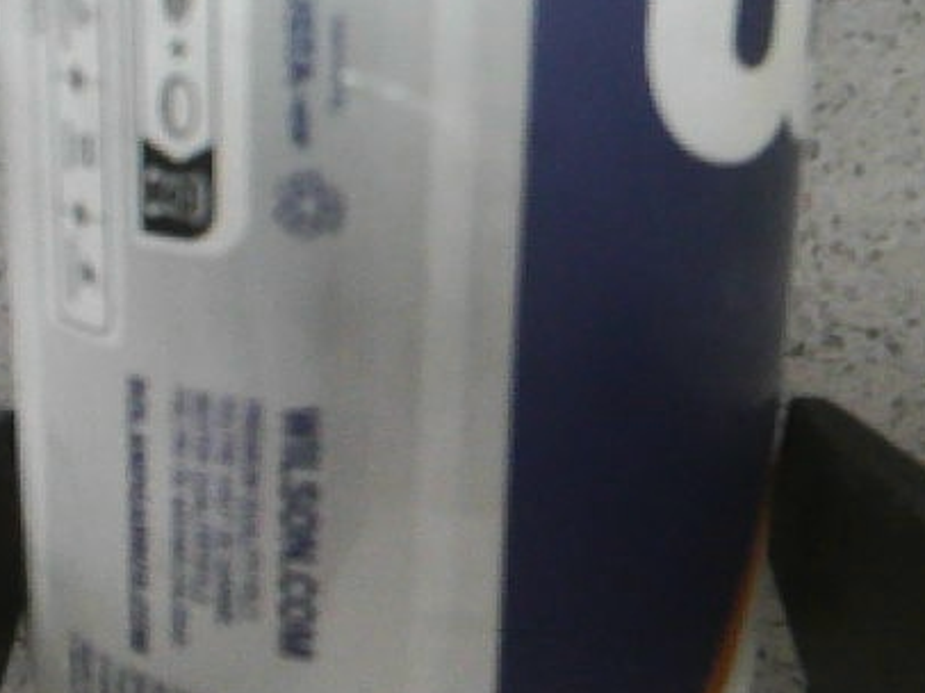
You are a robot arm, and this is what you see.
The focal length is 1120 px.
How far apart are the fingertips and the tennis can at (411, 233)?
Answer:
5.3cm.
